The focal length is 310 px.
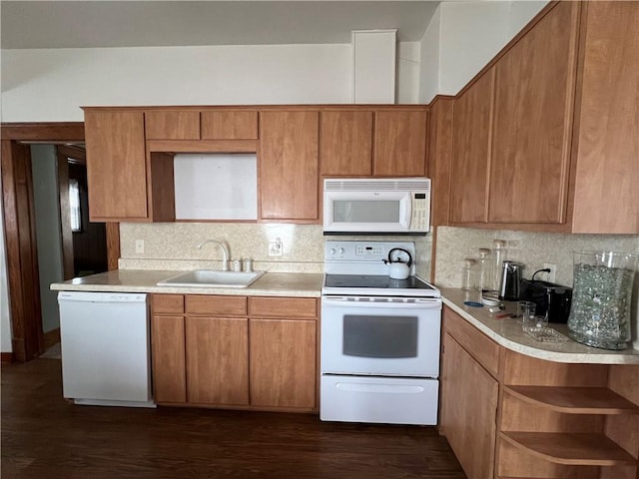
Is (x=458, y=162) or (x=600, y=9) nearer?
(x=600, y=9)

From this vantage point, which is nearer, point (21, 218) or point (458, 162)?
point (458, 162)

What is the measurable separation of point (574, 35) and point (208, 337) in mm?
2460

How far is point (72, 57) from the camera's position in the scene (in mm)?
2705

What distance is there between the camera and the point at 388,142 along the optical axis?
2.31 m

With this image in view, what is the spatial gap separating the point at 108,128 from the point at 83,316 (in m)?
1.41

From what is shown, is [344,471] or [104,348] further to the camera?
[104,348]

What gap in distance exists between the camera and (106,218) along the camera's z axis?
8.12 ft

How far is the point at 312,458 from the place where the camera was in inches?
73.0

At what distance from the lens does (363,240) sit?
8.54ft

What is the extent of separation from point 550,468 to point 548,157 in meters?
1.35

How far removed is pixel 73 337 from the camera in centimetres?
222

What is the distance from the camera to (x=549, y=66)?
4.04 ft

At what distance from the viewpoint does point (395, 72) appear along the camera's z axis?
2.57m

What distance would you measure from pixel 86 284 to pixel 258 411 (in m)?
1.52

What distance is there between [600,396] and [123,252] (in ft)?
11.0

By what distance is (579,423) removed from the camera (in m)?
1.37

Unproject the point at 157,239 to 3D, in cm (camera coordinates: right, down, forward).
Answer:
(-146, 0, 280)

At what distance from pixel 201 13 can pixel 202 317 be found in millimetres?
2175

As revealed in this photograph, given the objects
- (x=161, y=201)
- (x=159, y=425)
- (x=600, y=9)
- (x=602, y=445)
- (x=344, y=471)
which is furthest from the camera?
(x=161, y=201)

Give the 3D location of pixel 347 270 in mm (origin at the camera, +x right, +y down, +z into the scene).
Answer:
(238, 263, 2613)

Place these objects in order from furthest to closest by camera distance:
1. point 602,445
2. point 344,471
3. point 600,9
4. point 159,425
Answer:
point 159,425 → point 344,471 → point 602,445 → point 600,9

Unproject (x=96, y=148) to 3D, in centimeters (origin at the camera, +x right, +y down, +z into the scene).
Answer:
(-172, -71, 241)
